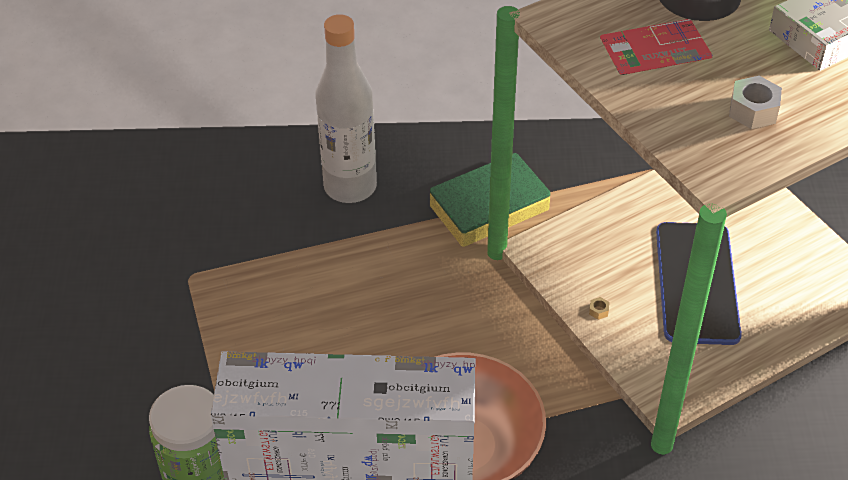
z offset the bottle near (345, 117) from the jar near (185, 435) (meters):
0.28
depth to the sponge near (472, 203) (meters):
1.49
distance the surface at (523, 0) to the jar near (185, 435) (meters):
1.92
the surface at (50, 267) range from camera (meters):
1.47
the nut near (599, 303) distance from lens (meters):
1.41
Euclidean distance the sponge near (472, 203) to the bottle near (345, 117) (meters):
0.17
the surface at (684, 238) z distance from camera (meters):
1.46
